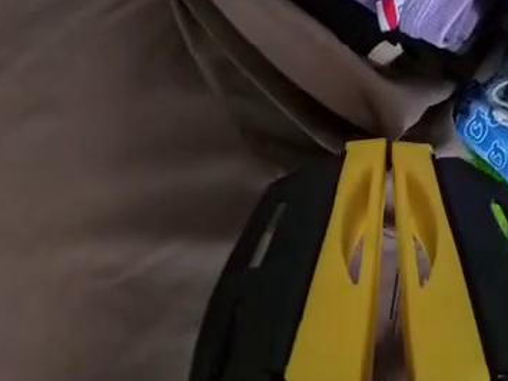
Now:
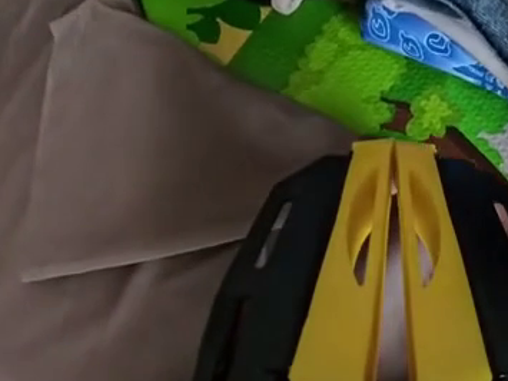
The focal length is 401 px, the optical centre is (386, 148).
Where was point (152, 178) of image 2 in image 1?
[208, 210]
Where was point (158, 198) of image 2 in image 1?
[212, 235]
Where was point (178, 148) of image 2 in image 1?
[245, 185]
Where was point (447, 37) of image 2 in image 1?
out of view
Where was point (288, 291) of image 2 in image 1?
on the gripper
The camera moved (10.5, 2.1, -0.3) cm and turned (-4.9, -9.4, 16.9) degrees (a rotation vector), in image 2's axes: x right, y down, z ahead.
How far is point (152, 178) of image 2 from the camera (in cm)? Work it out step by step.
Same point in image 1: (208, 210)
Lens distortion: too large to triangulate
Depth by eye ≈ 25.3 cm
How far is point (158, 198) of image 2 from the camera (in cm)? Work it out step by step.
Same point in image 1: (212, 235)
Lens distortion: too large to triangulate
Depth by eye ≈ 24.8 cm
